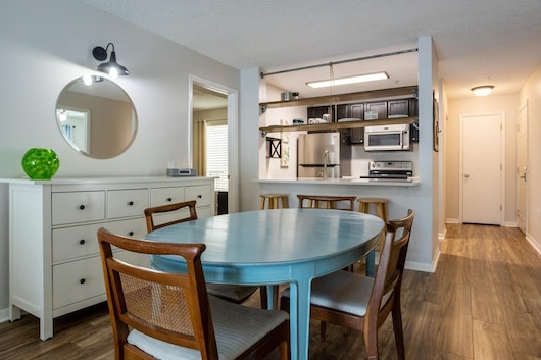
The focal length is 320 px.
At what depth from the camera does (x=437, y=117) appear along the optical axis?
3.74 metres

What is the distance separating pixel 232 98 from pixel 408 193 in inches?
102

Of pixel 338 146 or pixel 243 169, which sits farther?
pixel 338 146

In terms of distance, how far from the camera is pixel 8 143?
2.25m

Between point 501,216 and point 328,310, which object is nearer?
point 328,310

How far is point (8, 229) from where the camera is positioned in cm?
227

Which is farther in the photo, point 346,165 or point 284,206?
point 346,165

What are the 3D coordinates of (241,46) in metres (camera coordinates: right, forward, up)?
(-0.32, 3.58, 1.50)

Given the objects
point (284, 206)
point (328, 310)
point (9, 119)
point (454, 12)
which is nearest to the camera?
point (328, 310)

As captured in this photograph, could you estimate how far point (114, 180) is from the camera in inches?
94.0

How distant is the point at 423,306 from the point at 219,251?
1.93 metres

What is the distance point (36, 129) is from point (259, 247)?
6.86 ft

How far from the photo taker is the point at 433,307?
2.40 m

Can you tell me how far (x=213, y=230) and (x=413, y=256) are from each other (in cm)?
259

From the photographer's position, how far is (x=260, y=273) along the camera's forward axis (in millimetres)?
1115

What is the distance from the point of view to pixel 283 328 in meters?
1.24

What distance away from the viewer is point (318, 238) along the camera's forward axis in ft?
4.69

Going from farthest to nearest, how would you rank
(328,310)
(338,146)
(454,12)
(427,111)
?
(338,146) > (427,111) > (454,12) > (328,310)

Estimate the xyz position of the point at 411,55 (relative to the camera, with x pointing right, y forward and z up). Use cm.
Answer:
(164, 364, 144)

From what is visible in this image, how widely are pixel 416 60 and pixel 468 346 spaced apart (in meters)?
3.20

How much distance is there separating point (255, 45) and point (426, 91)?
1885 mm

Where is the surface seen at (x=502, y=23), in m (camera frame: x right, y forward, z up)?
(2.17, 2.90, 1.46)

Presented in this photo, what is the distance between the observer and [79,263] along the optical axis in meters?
2.18
